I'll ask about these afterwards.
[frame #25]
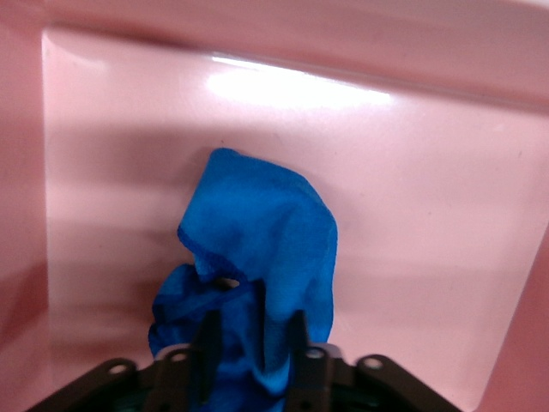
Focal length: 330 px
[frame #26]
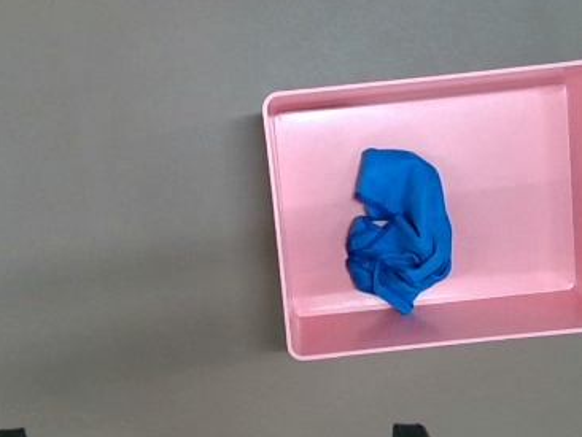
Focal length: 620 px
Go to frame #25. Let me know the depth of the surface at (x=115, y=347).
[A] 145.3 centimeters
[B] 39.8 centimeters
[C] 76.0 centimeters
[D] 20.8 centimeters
[D]
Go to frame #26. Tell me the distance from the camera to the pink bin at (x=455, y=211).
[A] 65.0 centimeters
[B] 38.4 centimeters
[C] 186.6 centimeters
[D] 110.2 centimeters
[A]
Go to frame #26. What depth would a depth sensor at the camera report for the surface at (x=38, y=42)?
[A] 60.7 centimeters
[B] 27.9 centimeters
[A]
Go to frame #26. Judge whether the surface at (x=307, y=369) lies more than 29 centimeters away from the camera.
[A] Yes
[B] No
[A]
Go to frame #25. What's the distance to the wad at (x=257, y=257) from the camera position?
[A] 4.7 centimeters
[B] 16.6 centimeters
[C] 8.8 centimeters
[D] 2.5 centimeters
[B]
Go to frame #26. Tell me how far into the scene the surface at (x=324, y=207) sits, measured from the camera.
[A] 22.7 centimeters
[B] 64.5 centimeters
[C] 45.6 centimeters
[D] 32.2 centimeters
[B]
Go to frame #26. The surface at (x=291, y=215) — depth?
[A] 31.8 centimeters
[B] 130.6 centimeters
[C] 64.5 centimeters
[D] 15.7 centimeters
[C]
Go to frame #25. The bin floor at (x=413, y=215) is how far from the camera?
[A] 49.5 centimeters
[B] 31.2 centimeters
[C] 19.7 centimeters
[C]
